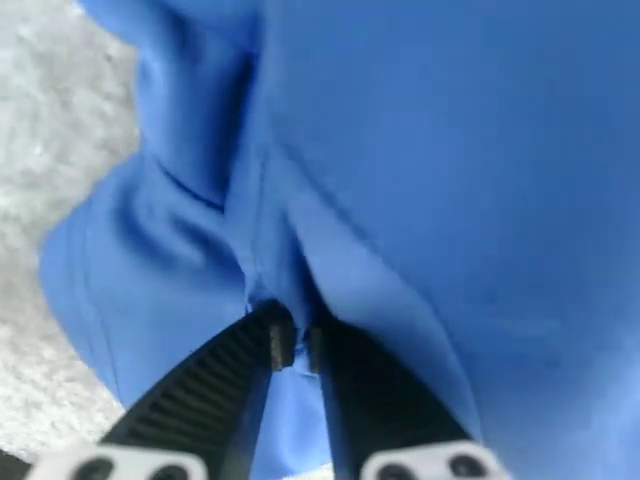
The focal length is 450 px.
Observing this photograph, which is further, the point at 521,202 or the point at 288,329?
the point at 288,329

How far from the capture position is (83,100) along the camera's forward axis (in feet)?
0.309

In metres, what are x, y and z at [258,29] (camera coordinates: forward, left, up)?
(0.078, 0.012, 0.037)

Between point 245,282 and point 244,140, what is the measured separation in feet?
0.129

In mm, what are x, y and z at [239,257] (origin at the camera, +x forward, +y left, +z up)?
(111, 22, -4)

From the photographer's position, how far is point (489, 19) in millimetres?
79

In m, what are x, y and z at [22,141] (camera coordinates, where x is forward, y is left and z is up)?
(0.102, 0.069, 0.022)

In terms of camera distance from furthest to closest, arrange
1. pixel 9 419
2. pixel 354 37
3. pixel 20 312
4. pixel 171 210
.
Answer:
pixel 9 419 → pixel 20 312 → pixel 171 210 → pixel 354 37

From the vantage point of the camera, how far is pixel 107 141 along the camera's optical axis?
100mm

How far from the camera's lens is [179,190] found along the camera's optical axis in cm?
9.8

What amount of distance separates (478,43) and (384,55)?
0.017m

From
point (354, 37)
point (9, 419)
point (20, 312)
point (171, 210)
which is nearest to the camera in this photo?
point (354, 37)

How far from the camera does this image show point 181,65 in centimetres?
8.1

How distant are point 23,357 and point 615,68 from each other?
0.613 feet

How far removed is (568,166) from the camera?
9.5 centimetres

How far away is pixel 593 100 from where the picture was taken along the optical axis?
8.6cm

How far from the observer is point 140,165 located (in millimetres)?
99

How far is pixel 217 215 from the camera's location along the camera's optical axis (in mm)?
103

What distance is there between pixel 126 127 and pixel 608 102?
98 millimetres

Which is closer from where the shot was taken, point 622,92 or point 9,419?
point 622,92

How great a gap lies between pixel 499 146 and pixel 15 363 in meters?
0.170
